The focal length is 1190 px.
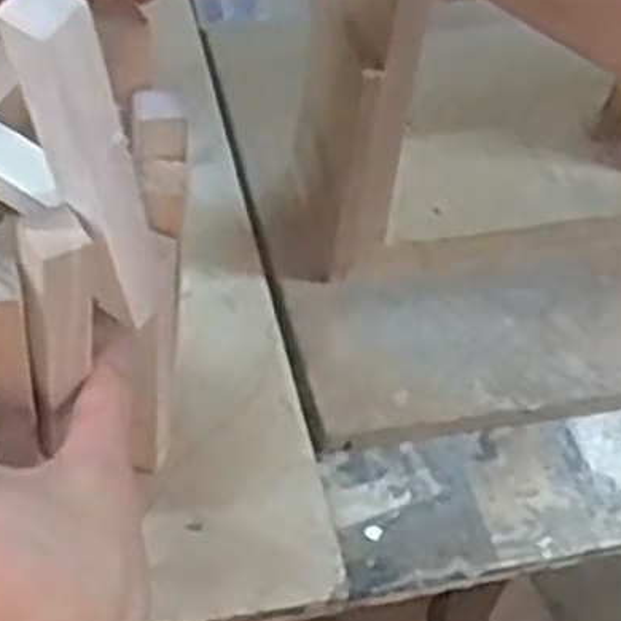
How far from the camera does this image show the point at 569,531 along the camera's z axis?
1.888 feet

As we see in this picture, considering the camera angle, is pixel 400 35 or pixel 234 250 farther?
pixel 234 250

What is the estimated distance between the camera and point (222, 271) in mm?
636

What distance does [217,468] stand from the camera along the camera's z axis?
56.9 cm

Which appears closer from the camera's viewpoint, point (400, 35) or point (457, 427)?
point (400, 35)

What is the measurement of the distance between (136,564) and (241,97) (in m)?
0.366

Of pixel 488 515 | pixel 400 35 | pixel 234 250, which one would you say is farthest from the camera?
pixel 234 250

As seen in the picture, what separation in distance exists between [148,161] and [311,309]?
0.630ft

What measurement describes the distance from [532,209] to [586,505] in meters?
0.166

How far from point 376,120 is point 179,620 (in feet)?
0.790

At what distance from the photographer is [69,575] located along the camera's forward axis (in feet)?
1.264

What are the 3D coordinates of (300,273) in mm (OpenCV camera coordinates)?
(-6, -20, 635)

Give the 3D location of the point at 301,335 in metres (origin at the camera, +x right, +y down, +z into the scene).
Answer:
(-0.005, 0.013, 0.616)

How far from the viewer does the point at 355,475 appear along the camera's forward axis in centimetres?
58.3

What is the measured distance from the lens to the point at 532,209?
0.654 m

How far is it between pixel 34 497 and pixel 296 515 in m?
0.187

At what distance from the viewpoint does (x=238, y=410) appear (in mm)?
588

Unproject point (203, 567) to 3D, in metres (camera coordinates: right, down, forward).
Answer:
(-0.049, 0.118, 0.536)

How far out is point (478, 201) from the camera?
64.9 centimetres

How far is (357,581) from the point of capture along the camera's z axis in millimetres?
549

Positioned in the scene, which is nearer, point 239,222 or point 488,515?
point 488,515

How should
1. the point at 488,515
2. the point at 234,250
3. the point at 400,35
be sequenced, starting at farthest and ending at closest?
the point at 234,250 > the point at 488,515 > the point at 400,35

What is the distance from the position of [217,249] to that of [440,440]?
0.158 meters
